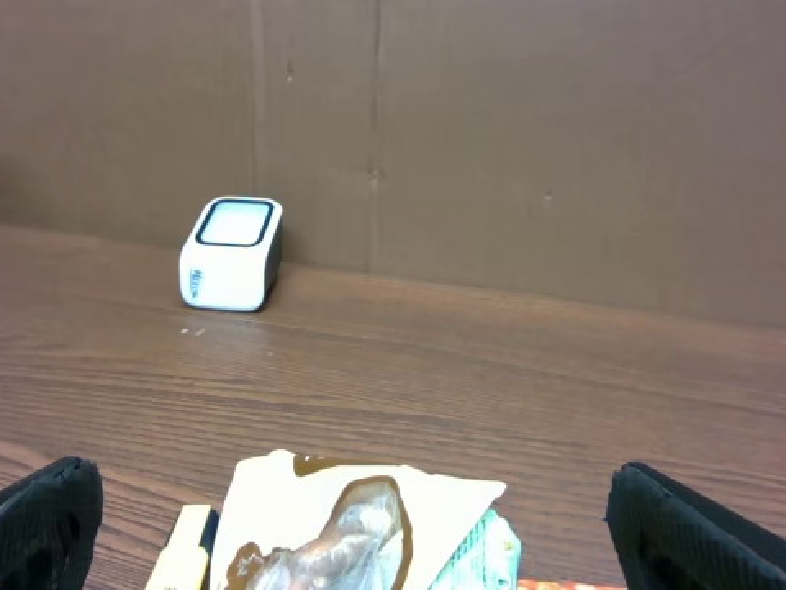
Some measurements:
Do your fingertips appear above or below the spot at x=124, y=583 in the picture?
In the picture, the fingertips are above the spot at x=124, y=583.
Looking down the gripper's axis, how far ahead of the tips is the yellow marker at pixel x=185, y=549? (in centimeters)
Approximately 11.3 cm.
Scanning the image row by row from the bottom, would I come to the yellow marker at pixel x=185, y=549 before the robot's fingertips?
Yes.
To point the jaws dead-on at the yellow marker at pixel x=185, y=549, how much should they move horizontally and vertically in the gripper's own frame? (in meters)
Move the gripper 0.086 m left and 0.154 m down.
